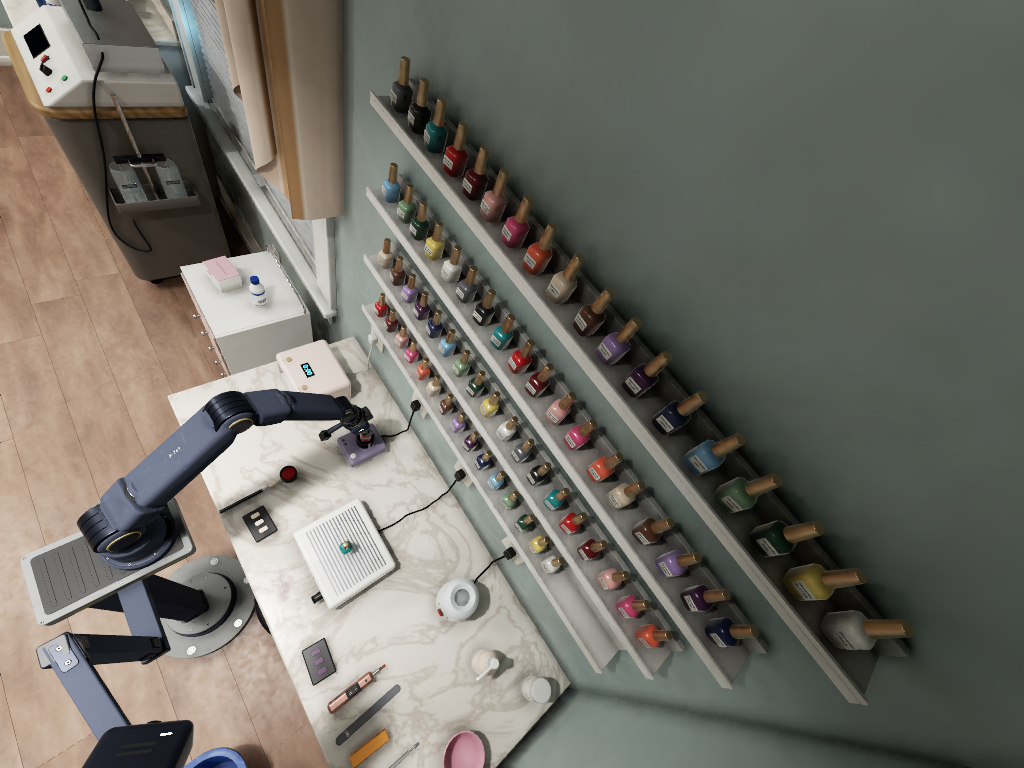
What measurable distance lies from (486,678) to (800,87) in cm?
142.2

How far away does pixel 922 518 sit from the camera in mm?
404

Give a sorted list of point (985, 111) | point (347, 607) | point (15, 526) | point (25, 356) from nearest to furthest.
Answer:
1. point (985, 111)
2. point (347, 607)
3. point (15, 526)
4. point (25, 356)

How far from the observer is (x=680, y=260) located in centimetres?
49.5

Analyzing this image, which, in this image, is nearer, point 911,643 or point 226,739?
point 911,643

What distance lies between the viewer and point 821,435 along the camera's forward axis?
17.60 inches

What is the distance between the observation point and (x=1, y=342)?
1.895 meters

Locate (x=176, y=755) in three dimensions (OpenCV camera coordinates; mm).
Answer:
(-386, 427, 471)

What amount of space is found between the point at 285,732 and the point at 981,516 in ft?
6.905

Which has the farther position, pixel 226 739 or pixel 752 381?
pixel 226 739

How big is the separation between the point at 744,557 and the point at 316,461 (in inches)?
49.30

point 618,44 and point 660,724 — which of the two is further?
point 660,724

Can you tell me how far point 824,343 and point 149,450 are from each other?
8.094 ft

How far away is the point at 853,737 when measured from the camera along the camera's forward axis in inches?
22.01

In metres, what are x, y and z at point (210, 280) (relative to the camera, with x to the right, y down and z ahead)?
(-1.153, -0.396, 1.567)

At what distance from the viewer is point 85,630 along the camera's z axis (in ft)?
4.958

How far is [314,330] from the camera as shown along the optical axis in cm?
215.6

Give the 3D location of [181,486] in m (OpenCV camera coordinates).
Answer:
(-0.648, 0.201, 0.803)

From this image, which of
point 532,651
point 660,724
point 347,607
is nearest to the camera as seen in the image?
point 660,724

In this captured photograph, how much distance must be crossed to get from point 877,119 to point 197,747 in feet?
7.693

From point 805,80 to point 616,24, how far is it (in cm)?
21.6

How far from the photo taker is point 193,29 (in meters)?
1.817

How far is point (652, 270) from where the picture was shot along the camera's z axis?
0.528 meters
